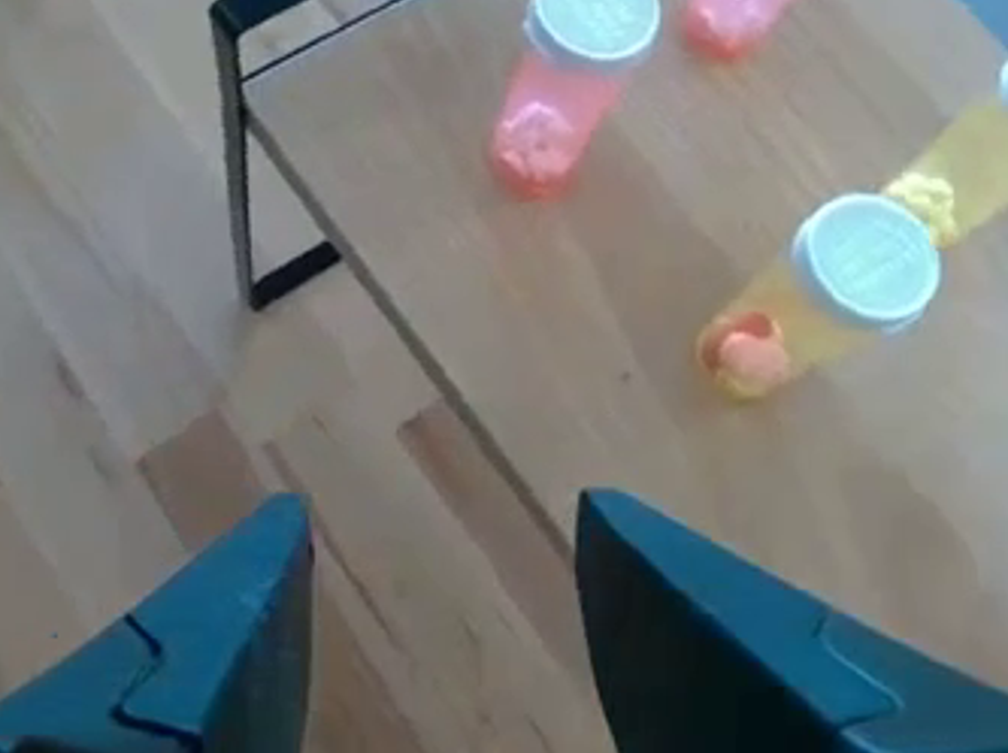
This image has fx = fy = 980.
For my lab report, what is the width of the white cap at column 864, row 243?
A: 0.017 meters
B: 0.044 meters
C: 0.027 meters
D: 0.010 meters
C
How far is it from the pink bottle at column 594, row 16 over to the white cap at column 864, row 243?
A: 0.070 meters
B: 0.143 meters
A
